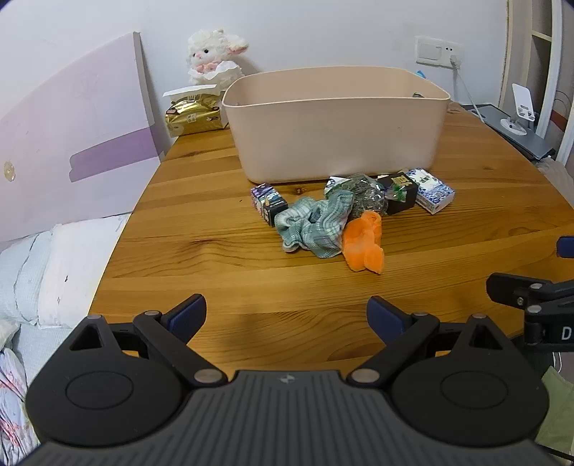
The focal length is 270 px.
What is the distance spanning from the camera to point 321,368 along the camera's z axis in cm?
18.5

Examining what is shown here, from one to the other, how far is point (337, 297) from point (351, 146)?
17.9cm

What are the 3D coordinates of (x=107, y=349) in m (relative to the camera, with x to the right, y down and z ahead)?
(-0.054, 0.035, 0.061)

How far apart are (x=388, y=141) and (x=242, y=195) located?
0.200 meters

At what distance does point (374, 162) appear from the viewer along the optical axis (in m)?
0.321

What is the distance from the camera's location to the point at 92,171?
26.92 inches

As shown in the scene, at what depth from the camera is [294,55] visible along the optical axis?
62.7 centimetres

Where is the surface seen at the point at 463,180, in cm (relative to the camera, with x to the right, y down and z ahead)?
(26.2, -7.8, 33.3)

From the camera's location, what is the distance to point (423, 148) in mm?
307

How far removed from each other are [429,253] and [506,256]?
10.5 centimetres

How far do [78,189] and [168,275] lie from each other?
0.773 metres

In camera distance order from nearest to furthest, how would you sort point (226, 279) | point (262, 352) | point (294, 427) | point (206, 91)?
point (294, 427) → point (262, 352) → point (226, 279) → point (206, 91)

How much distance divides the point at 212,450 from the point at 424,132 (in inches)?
13.93

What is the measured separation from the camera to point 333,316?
0.217 metres

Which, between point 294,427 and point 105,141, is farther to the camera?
point 105,141

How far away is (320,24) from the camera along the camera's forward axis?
1.834 ft

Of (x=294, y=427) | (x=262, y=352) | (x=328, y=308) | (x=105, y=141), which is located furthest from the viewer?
(x=105, y=141)

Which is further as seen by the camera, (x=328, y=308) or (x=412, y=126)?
(x=412, y=126)

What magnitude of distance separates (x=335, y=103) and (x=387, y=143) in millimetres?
87

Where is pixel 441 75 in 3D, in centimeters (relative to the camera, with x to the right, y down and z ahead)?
(49.8, -50.7, 65.0)

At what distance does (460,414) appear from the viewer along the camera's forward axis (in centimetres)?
3.9

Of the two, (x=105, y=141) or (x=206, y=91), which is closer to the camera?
(x=206, y=91)

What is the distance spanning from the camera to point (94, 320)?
0.250 ft
